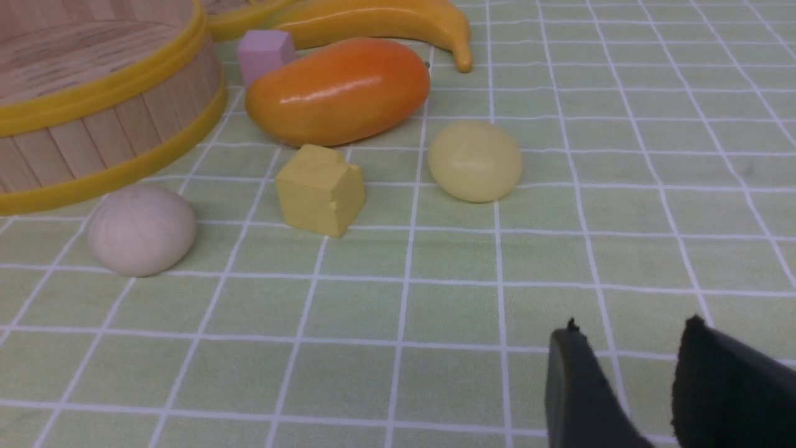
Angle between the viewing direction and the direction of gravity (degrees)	48
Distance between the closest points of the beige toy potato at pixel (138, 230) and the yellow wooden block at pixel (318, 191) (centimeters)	4.4
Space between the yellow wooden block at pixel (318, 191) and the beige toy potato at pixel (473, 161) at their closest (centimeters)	3.9
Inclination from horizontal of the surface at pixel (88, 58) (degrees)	2
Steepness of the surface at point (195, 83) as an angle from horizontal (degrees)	88
